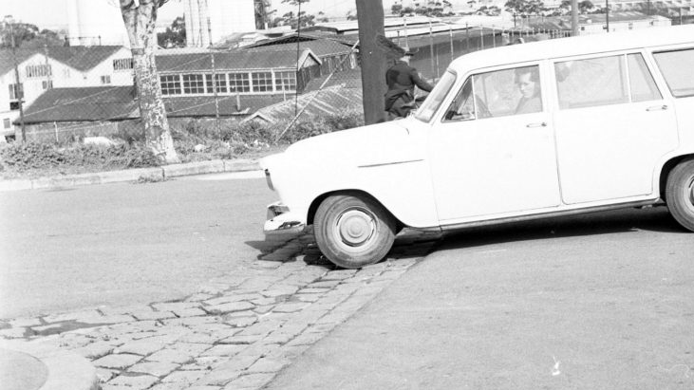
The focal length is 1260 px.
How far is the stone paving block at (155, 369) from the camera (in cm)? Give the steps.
Endpoints: (127, 368), (172, 372)
Physical span ~ 24.9 cm
Span in the image = sqrt((172 - 127)**2 + (372 - 368)**2) = 45 px
Depth = focal length * physical span / span in the image = 1260 * 24.9 / 45 = 697.2 cm
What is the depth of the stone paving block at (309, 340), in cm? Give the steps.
Endpoints: (285, 346), (329, 333)
Physical span ~ 27.1 cm
Span in the image = sqrt((329 - 285)**2 + (346 - 333)**2) = 46 px
Depth = focal length * physical span / span in the image = 1260 * 27.1 / 46 = 742.3 cm
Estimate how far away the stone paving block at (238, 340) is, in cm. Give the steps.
Endpoints: (219, 342), (257, 334)
Physical span ~ 23.1 cm
Span in the image = sqrt((257 - 219)**2 + (342 - 334)**2) = 39 px
Depth = focal length * physical span / span in the image = 1260 * 23.1 / 39 = 746.3 cm
